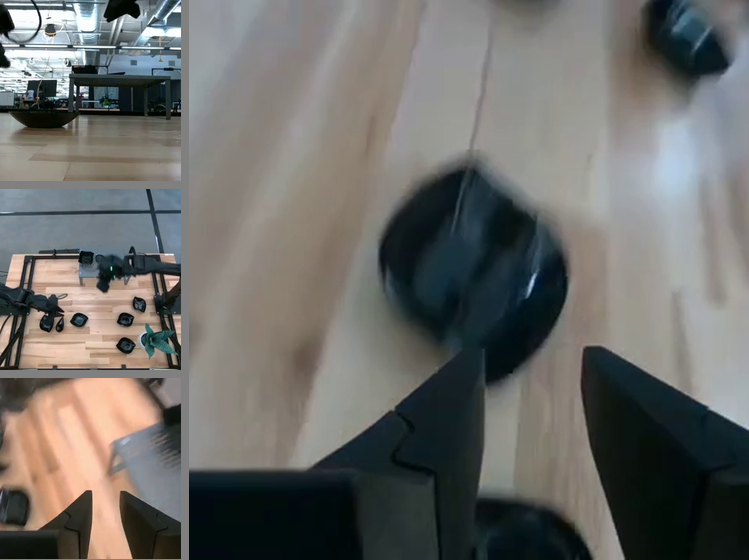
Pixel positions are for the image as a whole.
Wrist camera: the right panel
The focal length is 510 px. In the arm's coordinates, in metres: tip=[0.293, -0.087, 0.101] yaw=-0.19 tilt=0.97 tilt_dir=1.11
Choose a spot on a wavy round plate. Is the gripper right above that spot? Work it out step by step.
Wavy round plate: pixel (474, 272)
Where the gripper would land: (419, 475)
Offset right in the image ≈ 0.008 m
Offset up in the image ≈ 0.072 m
Image right, in the arm's axes = (cos(yaw), sin(yaw)) = (cos(-0.19), sin(-0.19)) = (0.982, -0.189)
Image up, in the arm's axes = (-sin(yaw), cos(yaw)) = (0.189, 0.982)
Move = offset right × image right + offset up × image up = 0.008 × (0.982, -0.189) + 0.072 × (0.189, 0.982) = (0.021, 0.069) m
Target = tip + move = (0.293, -0.087) + (0.021, 0.069) = (0.314, -0.018) m
Length of the move = √(0.021² + 0.069²) = 0.072 m
Lined up (within 0.02 m)? 0.072 ≥ 0.02, so no
